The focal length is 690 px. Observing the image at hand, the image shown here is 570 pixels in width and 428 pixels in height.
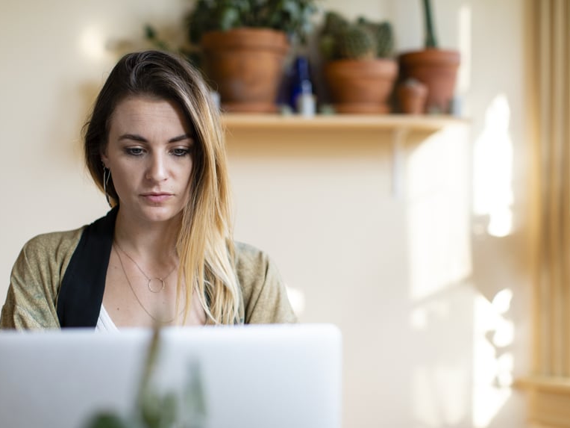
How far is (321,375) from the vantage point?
0.82m

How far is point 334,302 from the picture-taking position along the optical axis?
258 centimetres

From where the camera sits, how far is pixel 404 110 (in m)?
2.47

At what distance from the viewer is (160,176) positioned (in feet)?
4.41

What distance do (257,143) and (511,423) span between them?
1.44 m

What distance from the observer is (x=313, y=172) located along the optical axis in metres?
2.56

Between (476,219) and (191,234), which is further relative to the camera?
(476,219)

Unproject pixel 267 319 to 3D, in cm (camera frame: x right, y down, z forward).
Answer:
(-4, 22, 147)

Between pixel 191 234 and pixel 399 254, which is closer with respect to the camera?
pixel 191 234

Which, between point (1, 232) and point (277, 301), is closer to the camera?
point (277, 301)

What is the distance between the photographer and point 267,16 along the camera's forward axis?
2.38m

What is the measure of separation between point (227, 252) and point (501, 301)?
148cm

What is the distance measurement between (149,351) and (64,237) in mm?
1061

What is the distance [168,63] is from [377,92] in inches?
46.5

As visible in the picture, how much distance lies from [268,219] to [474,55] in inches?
39.0

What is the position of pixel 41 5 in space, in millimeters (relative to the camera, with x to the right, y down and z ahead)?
(-853, -729, 2420)

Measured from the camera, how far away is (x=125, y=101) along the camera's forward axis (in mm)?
1388

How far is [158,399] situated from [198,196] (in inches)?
37.6

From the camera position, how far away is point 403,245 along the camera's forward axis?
2.59m

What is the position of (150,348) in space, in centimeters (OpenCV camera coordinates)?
(-9, 9, 48)

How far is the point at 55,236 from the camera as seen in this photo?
1.47 m
